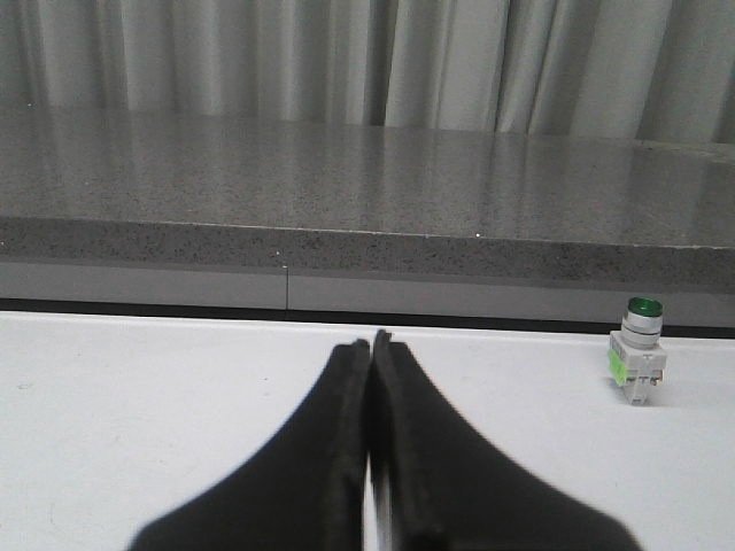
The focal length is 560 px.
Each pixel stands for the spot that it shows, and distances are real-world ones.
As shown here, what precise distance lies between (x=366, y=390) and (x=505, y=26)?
103.8cm

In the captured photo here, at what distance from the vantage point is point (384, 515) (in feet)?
0.289

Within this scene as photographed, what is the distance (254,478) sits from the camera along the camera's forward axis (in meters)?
0.069

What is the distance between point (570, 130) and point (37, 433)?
3.504 ft

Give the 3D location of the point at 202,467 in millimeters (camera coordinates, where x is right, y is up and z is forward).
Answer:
(-105, -138, 360)

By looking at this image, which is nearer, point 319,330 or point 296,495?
point 296,495

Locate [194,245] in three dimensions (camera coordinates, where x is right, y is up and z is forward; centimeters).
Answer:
(-15.6, 0.4, 50.8)

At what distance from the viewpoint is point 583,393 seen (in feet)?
1.497

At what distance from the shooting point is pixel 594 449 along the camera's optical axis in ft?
1.298

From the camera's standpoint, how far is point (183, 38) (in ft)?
3.484

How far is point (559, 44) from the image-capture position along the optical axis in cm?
103.4

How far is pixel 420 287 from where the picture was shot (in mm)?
539

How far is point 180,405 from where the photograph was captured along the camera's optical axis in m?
0.416

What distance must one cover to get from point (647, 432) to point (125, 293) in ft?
1.512

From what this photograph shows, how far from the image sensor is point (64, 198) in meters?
0.552

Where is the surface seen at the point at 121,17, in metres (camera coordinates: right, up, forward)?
(-0.449, 0.422, 1.030)

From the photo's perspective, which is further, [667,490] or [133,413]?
[133,413]

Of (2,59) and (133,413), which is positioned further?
(2,59)

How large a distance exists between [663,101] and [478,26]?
436 millimetres

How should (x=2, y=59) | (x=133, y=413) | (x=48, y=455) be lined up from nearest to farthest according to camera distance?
(x=48, y=455) → (x=133, y=413) → (x=2, y=59)

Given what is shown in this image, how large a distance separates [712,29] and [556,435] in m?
1.015

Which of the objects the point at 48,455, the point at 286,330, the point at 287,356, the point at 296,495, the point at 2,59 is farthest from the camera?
the point at 2,59

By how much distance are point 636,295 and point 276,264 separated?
0.339 metres
